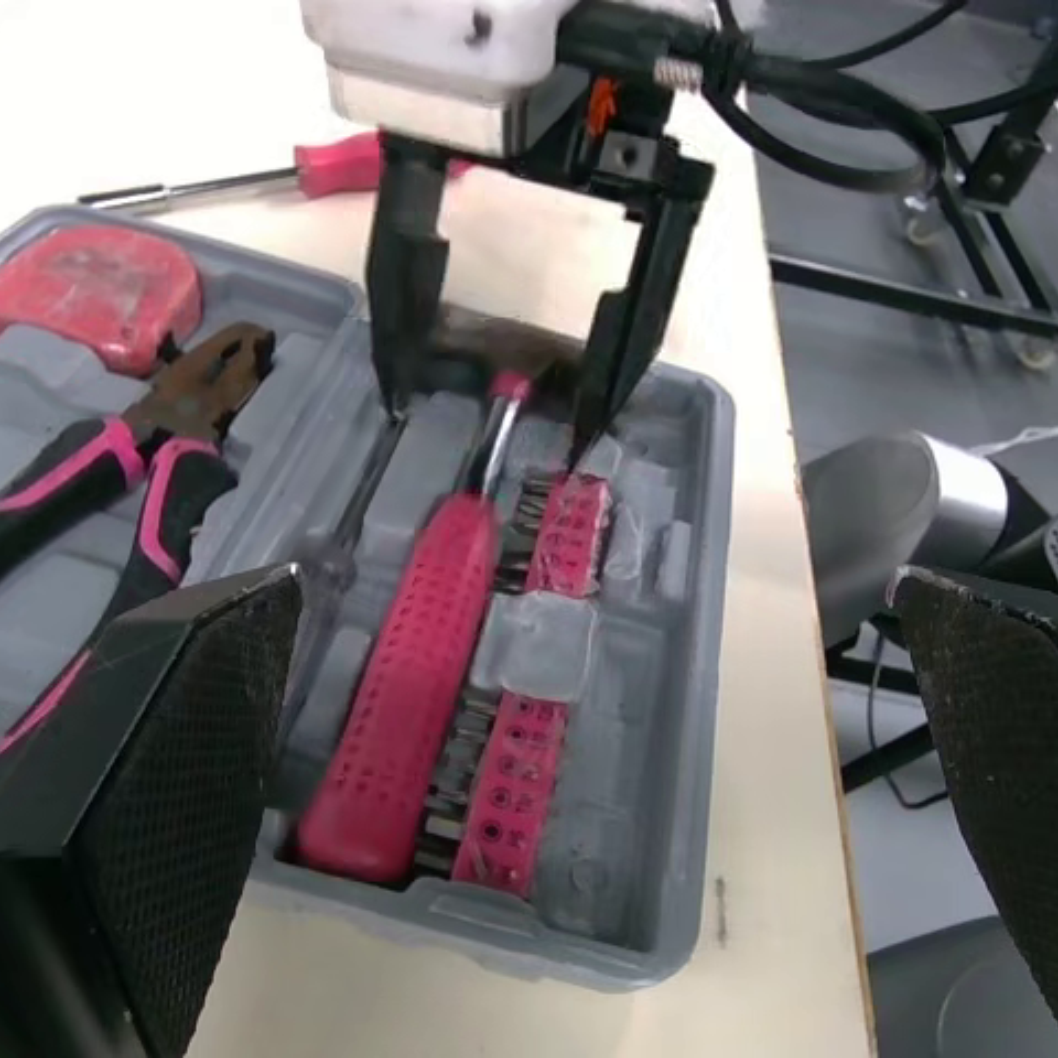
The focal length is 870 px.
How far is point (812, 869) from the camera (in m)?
0.201
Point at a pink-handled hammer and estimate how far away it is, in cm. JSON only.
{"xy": [404, 717], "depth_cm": 18.6}
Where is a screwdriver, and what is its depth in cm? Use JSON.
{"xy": [338, 162], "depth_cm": 35.4}
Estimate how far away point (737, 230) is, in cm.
41.8
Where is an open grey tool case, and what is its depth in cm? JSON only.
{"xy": [677, 726], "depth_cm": 20.7}
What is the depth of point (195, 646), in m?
0.070
